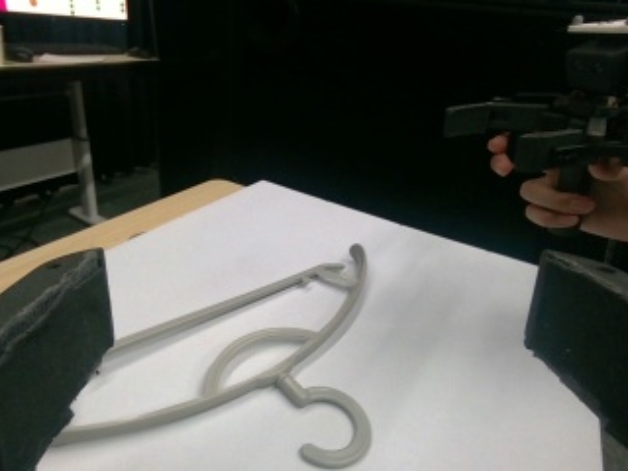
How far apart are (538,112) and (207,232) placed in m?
0.393

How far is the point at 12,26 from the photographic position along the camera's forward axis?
1.645 metres

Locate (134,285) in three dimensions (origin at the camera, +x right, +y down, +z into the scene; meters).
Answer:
(-0.190, 0.053, 0.437)

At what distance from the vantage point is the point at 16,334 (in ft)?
0.189

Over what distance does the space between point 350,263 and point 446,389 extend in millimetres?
204

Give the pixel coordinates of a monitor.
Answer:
[12, 6]

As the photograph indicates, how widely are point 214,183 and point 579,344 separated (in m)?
0.725

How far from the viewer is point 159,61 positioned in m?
1.492

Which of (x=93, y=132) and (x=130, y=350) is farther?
(x=93, y=132)

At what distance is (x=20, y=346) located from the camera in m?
0.058

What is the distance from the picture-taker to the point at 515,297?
51.9cm

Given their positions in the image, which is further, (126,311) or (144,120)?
(144,120)

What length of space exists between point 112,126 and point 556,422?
2.569 meters

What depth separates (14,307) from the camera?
6.1cm

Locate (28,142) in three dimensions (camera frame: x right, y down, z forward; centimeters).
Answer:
(-135.9, -44.5, 191.6)

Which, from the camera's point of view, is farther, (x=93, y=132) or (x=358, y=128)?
(x=93, y=132)

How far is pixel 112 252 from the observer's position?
1.599 feet

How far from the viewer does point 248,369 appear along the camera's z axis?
1.187 ft
